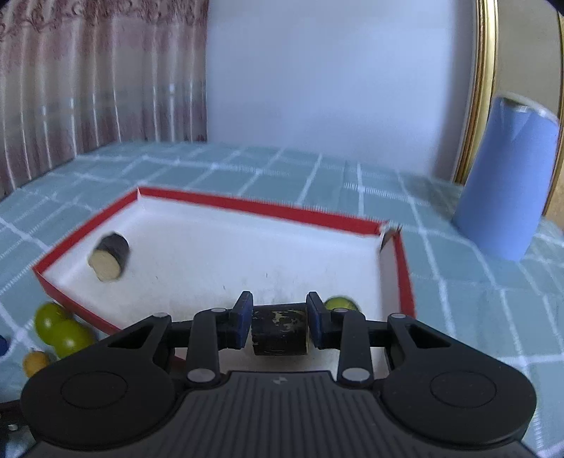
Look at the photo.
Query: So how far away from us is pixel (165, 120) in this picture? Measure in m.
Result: 1.122 metres
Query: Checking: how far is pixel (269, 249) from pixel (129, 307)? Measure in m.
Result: 0.146 metres
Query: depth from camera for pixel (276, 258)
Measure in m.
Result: 0.257 metres
